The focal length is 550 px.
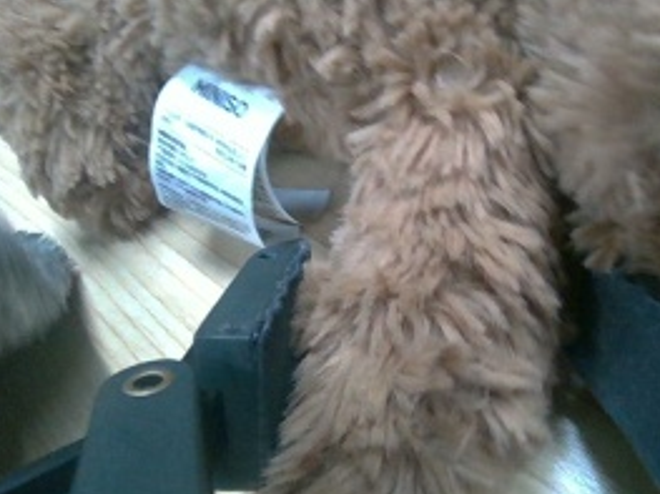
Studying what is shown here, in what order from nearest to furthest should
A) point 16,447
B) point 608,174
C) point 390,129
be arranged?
point 608,174
point 390,129
point 16,447

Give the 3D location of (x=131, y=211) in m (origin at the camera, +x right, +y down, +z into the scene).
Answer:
(-0.067, -0.012, 0.197)

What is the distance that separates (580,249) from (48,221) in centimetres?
21.6

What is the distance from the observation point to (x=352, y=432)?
0.251 feet

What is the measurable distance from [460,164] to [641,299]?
0.033 meters

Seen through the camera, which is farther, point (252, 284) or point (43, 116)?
point (43, 116)

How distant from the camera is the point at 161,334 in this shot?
171 millimetres

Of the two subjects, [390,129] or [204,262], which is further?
[204,262]

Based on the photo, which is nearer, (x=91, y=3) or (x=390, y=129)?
(x=390, y=129)

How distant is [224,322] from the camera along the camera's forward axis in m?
0.077

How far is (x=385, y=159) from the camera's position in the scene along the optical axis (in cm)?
9.3

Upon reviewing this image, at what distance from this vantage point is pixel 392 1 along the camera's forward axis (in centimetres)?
9.5

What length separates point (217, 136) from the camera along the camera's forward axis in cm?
14.6

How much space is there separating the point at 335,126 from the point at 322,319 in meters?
0.044

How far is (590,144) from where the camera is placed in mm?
72

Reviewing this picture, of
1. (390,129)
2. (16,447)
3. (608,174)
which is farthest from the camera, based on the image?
(16,447)

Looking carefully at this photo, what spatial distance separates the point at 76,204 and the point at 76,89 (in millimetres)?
38

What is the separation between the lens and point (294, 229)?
0.160 metres

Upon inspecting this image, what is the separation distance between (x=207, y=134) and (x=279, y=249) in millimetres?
61

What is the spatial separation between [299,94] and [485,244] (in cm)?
5.7

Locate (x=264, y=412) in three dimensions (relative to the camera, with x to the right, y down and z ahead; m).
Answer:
(-0.008, 0.022, 0.075)

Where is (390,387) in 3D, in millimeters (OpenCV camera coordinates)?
(9, 20, 77)

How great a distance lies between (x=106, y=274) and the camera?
0.653ft
